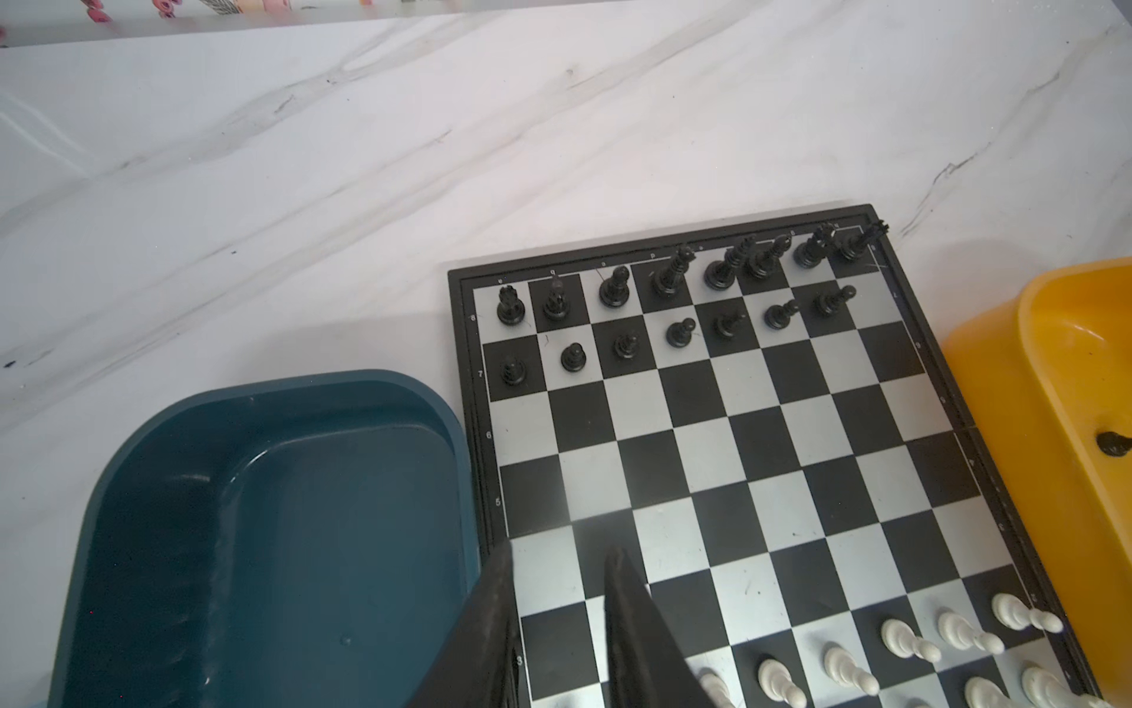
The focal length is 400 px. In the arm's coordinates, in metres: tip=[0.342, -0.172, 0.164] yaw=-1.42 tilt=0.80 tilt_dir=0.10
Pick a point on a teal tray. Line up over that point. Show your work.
Teal tray: at (276, 389)
Where the gripper would land: (543, 527)
Error right in the picture ≈ -0.129 m
Error up in the picture ≈ 0.061 m
Picture right, in the arm's axes = (cos(yaw), sin(yaw)) = (cos(-1.42), sin(-1.42)) = (0.150, -0.989)
Picture up, in the arm's axes = (-sin(yaw), cos(yaw)) = (0.989, 0.150)
Move = error right × picture right + error up × picture up = -0.129 × (0.150, -0.989) + 0.061 × (0.989, 0.150) = (0.041, 0.137) m
Target = tip + move = (0.342, -0.172) + (0.041, 0.137) = (0.383, -0.035) m
Length of the move = √(0.041² + 0.137²) = 0.143 m
Lined up before moving (within 0.02 m)? 0.143 ≥ 0.02, so no
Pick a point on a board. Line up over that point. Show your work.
Board: at (705, 453)
Where the gripper would land: (543, 527)
Error right in the picture ≈ 0.097 m
Error up in the picture ≈ 0.037 m
Picture right, in the arm's axes = (cos(yaw), sin(yaw)) = (cos(-1.42), sin(-1.42)) = (0.150, -0.989)
Picture up, in the arm's axes = (-sin(yaw), cos(yaw)) = (0.989, 0.150)
Move = error right × picture right + error up × picture up = 0.097 × (0.150, -0.989) + 0.037 × (0.989, 0.150) = (0.051, -0.090) m
Target = tip + move = (0.342, -0.172) + (0.051, -0.090) = (0.393, -0.262) m
Length of the move = √(0.051² + (-0.090)²) = 0.103 m
Lined up before moving (within 0.02 m)? 0.103 ≥ 0.02, so no
